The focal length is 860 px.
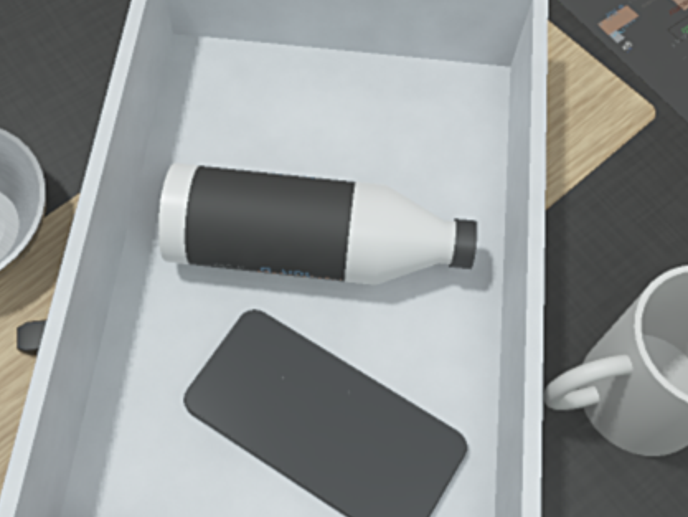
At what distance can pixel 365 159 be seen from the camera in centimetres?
57.9

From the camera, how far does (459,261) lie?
1.672 ft

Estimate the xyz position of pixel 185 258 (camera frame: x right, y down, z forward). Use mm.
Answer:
(-94, 0, 509)

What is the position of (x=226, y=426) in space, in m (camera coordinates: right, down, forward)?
(-0.068, 0.097, 0.491)

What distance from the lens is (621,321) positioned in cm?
46.2

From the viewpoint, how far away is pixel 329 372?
0.506 metres

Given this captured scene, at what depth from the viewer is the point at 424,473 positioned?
48.3 cm

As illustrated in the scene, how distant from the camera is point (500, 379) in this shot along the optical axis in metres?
0.512

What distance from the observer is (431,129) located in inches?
23.23

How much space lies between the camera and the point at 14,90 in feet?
1.966

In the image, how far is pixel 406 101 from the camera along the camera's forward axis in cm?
59.9

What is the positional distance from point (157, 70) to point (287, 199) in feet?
0.530

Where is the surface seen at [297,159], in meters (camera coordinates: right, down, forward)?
(-0.031, -0.067, 0.577)
